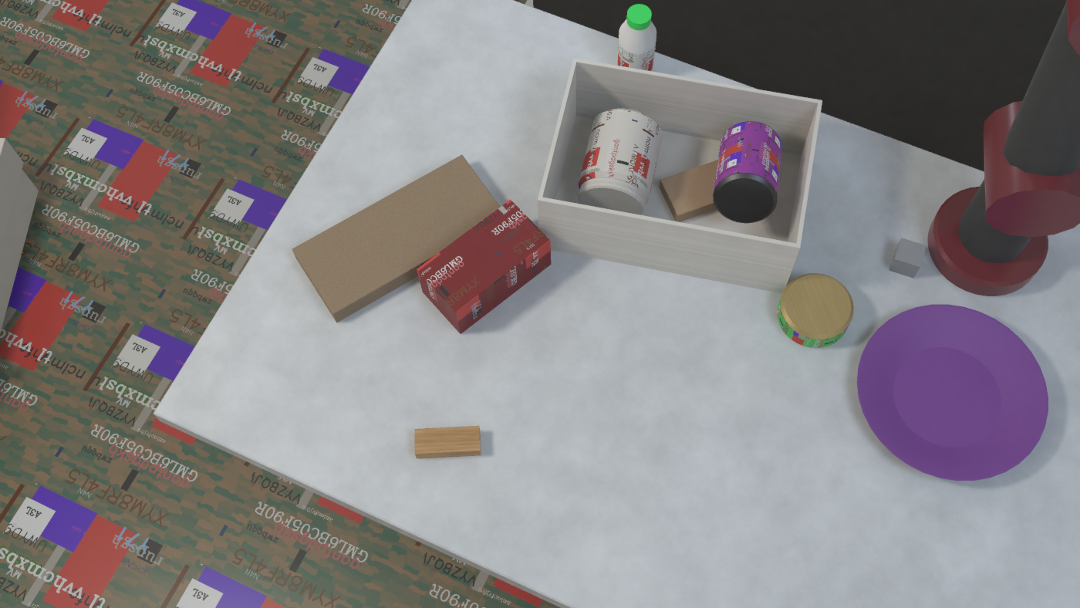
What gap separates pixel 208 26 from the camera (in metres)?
2.730

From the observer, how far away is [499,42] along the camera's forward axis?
5.465 feet

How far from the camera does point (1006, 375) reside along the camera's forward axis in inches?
56.84

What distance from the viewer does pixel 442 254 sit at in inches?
57.58

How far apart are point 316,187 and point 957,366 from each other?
808mm

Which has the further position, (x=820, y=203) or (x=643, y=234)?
(x=820, y=203)

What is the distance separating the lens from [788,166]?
157.3cm

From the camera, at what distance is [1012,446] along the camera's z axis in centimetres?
140.0

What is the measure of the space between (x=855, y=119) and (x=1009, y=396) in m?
0.818

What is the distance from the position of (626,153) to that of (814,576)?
53.0 centimetres

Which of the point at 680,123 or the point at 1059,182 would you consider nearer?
the point at 1059,182

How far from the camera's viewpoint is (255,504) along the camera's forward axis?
2.277 m

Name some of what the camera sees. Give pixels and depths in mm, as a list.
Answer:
- can (747, 172): 1426 mm
- block (447, 442): 1414 mm

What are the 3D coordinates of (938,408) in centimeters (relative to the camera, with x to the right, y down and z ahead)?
(45.7, 12.0, 143.4)

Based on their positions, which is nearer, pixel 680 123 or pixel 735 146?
pixel 735 146

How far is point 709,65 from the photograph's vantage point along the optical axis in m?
2.187

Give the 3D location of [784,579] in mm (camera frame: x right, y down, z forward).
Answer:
(266, 299, 1360)

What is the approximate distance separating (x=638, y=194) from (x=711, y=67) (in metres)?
0.783
